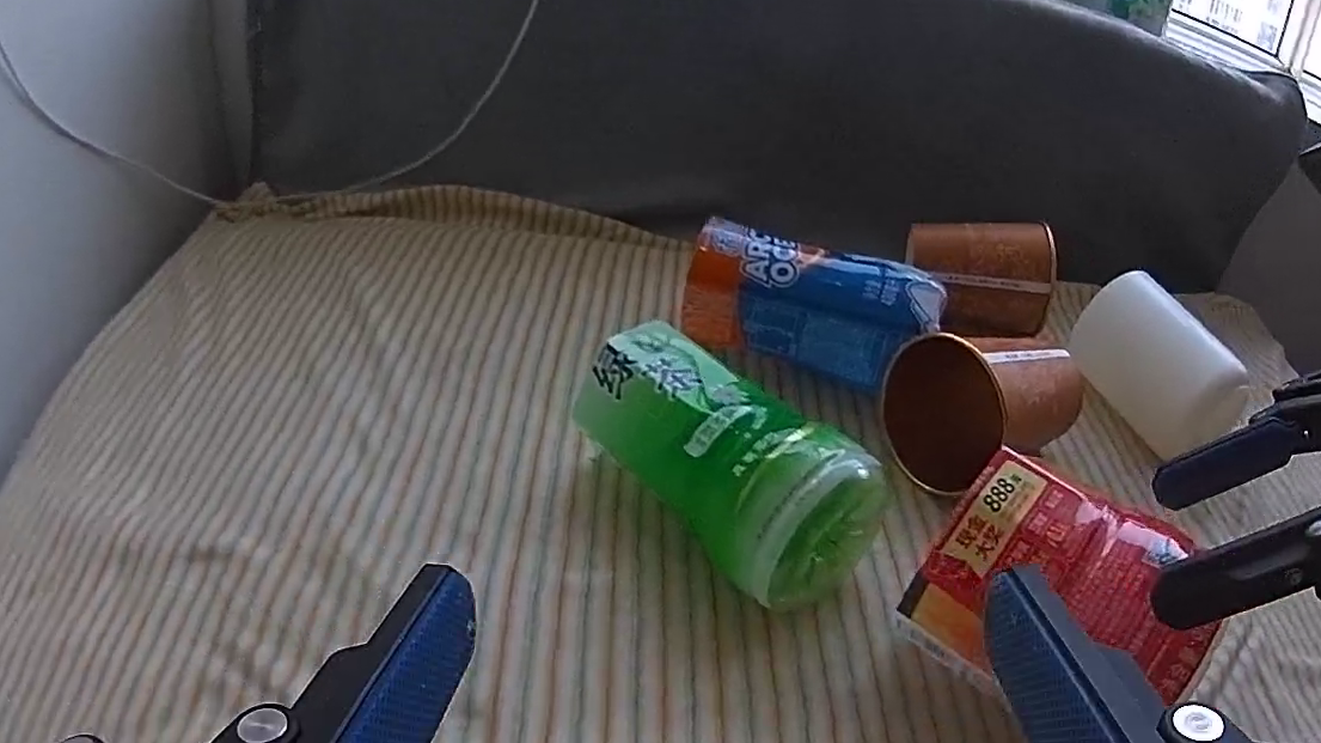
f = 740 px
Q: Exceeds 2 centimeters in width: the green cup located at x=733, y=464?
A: yes
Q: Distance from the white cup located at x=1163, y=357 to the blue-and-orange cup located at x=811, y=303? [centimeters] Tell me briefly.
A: Somewhere around 18.9 centimeters.
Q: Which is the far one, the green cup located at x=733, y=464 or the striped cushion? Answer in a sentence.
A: The striped cushion is farther.
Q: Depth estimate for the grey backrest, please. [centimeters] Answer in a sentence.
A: Its depth is about 44.9 centimeters.
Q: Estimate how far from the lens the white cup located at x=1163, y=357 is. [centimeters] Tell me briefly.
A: 33.5 centimeters or so.
